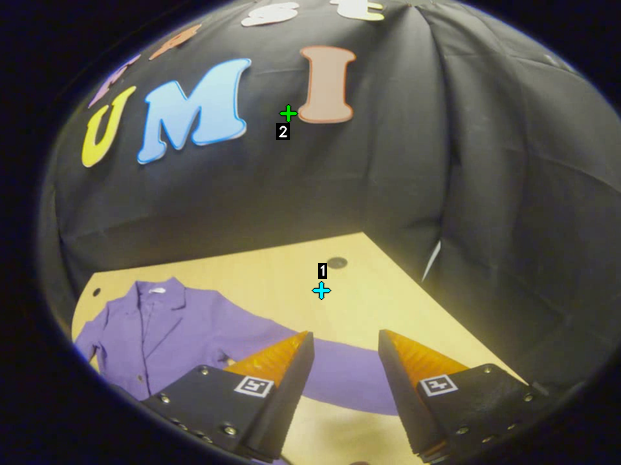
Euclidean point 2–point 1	54.8 cm
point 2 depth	50.4 cm
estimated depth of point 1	46.2 cm
